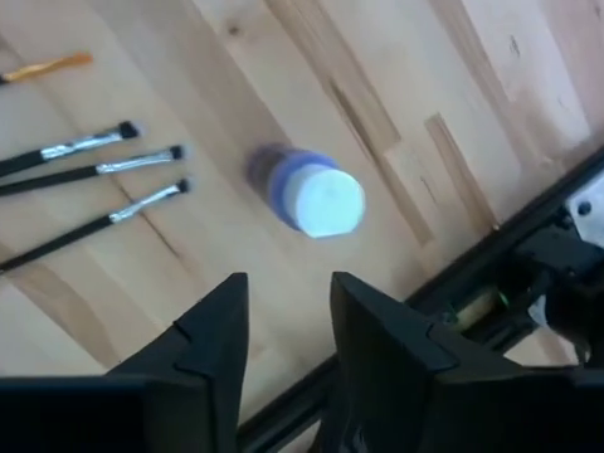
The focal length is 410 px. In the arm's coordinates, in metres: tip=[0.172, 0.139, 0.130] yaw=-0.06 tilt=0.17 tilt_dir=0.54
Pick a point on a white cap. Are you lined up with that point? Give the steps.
White cap: at (312, 199)
Going straight down, the gripper lands at: (244, 192)
Gap right in the picture ~ 0.015 m
Gap up in the picture ~ 0.016 m
Picture right, in the arm's axes = (cos(yaw), sin(yaw)) = (cos(-0.06), sin(-0.06)) = (0.998, -0.060)
Picture up, in the arm's axes = (-sin(yaw), cos(yaw)) = (0.060, 0.998)
Move = gap right * picture right + gap up * picture up = 0.015 * (0.998, -0.060) + 0.016 * (0.060, 0.998) = (0.016, 0.015) m
New position = tip + move = (0.172, 0.139) + (0.016, 0.015) = (0.188, 0.154) m
Length of the move = sqrt(0.016**2 + 0.015**2) = 0.022 m
Lined up (within 0.02 m)? 0.022 >= 0.02, so no
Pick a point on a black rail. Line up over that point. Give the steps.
Black rail: at (514, 272)
Going straight down, the gripper lands at: (244, 192)
Gap right in the picture ~ 0.170 m
Gap up in the picture ~ -0.052 m
Picture right, in the arm's axes = (cos(yaw), sin(yaw)) = (cos(-0.06), sin(-0.06)) = (0.998, -0.060)
Picture up, in the arm's axes = (-sin(yaw), cos(yaw)) = (0.060, 0.998)
Move = gap right * picture right + gap up * picture up = 0.170 * (0.998, -0.060) + (-0.052) * (0.060, 0.998) = (0.167, -0.062) m
New position = tip + move = (0.172, 0.139) + (0.167, -0.062) = (0.339, 0.077) m
Length of the move = sqrt(0.167**2 + (-0.062)**2) = 0.178 m
Lined up before the move (within 0.02 m)? 0.178 >= 0.02, so no
